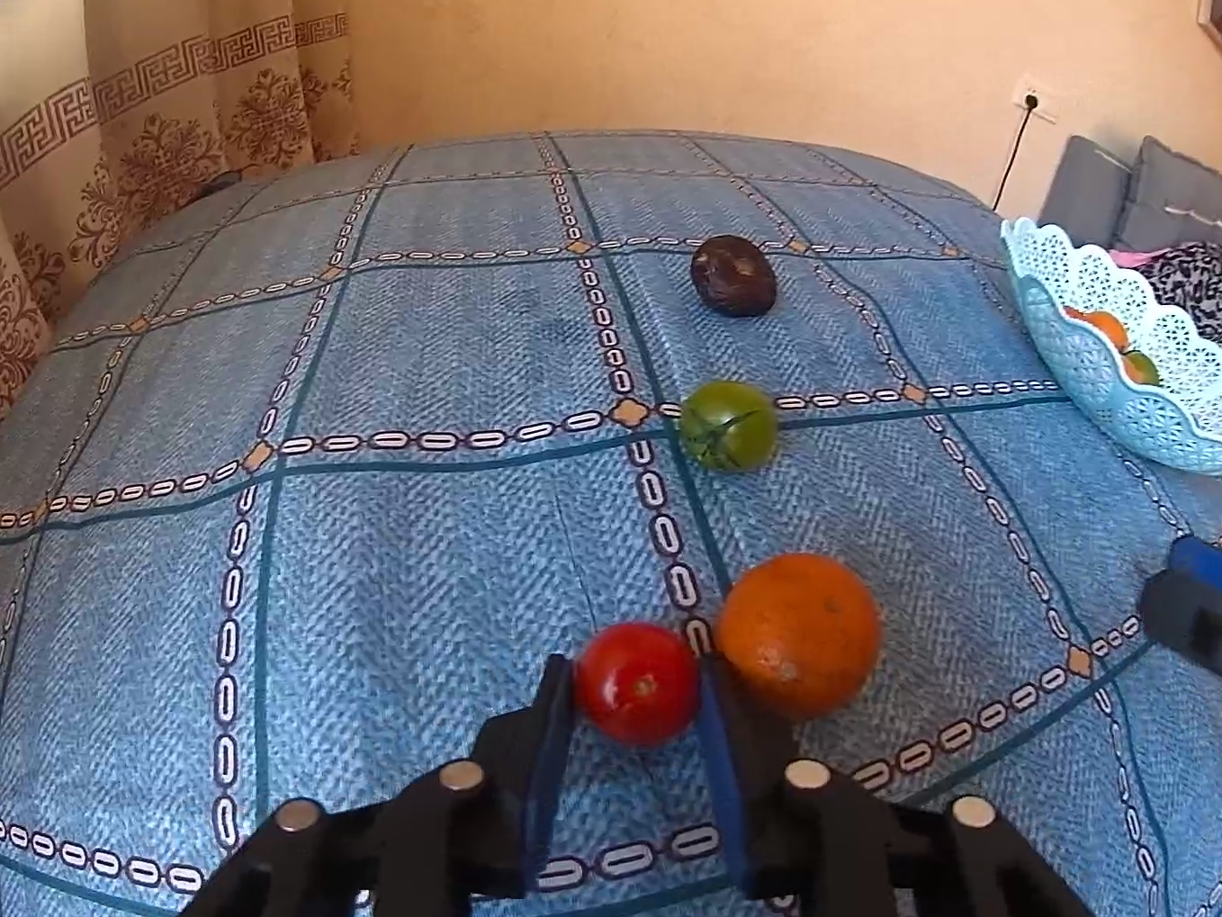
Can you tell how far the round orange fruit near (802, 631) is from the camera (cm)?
Around 11.2 centimetres.
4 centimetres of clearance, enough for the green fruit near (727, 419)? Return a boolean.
True
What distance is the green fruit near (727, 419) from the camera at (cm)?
Around 15.9 centimetres.
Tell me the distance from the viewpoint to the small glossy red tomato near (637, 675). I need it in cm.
Around 11.0 centimetres.
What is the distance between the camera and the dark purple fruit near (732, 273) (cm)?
Around 21.7 centimetres.
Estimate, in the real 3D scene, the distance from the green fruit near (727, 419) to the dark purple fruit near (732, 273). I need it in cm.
Around 9.9 centimetres.
